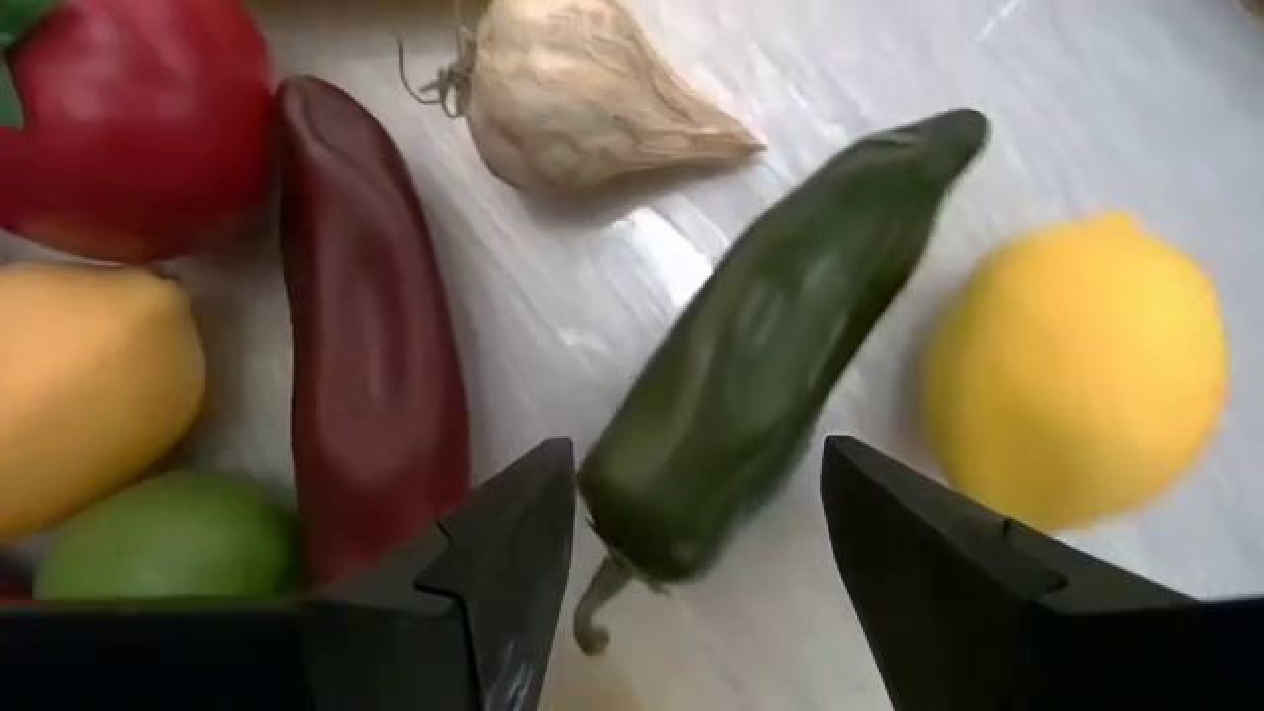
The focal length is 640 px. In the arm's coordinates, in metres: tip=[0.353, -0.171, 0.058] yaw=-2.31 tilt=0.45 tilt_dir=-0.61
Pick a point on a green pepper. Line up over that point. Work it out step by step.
Green pepper: at (692, 461)
Spot straight below the gripper: (697, 458)
Error right in the image ≈ -0.001 m
Error up in the image ≈ -0.001 m
Image right, in the arm's axes = (cos(yaw), sin(yaw)) = (cos(-2.31), sin(-2.31)) = (-0.674, -0.739)
Image up, in the arm's axes = (-sin(yaw), cos(yaw)) = (0.739, -0.674)
Move = error right × image right + error up × image up = -0.001 × (-0.674, -0.739) + (-0.001) × (0.739, -0.674) = (0.000, 0.001) m
Target = tip + move = (0.353, -0.171) + (0.000, 0.001) = (0.353, -0.170) m
Distance to move = √(0.000² + 0.001²) = 0.001 m
Lined up before the move (within 0.02 m)? 0.001 < 0.02, so yes
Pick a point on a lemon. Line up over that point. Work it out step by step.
Lemon: at (1077, 374)
Spot straight below the gripper: (697, 458)
Error right in the image ≈ 0.074 m
Error up in the image ≈ 0.017 m
Image right, in the arm's axes = (cos(yaw), sin(yaw)) = (cos(-2.31), sin(-2.31)) = (-0.674, -0.739)
Image up, in the arm's axes = (-sin(yaw), cos(yaw)) = (0.739, -0.674)
Move = error right × image right + error up × image up = 0.074 × (-0.674, -0.739) + 0.017 × (0.739, -0.674) = (-0.037, -0.066) m
Target = tip + move = (0.353, -0.171) + (-0.037, -0.066) = (0.316, -0.237) m
Distance to move = √((-0.037)² + (-0.066)²) = 0.076 m
Lined up before the move (within 0.02 m)? 0.076 ≥ 0.02, so no
